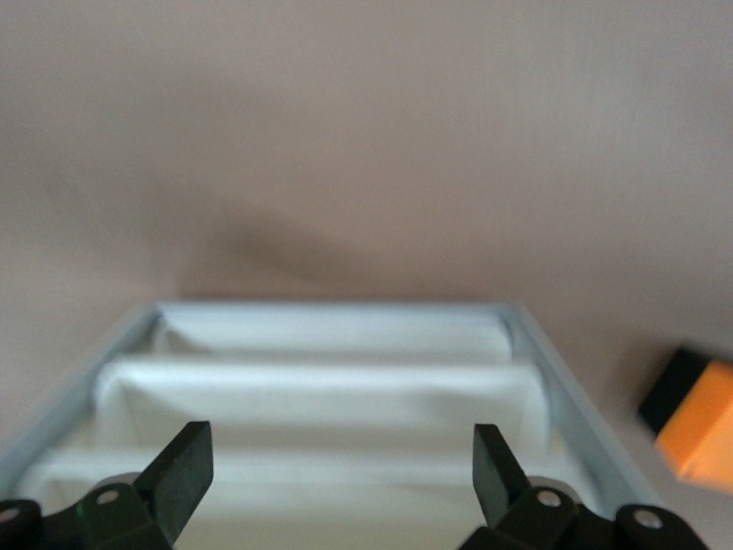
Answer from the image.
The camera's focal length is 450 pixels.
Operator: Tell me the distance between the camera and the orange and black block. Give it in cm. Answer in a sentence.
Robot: That's 32.4 cm.
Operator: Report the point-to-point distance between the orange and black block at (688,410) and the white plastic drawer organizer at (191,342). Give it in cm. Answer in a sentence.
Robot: I get 36.8 cm.
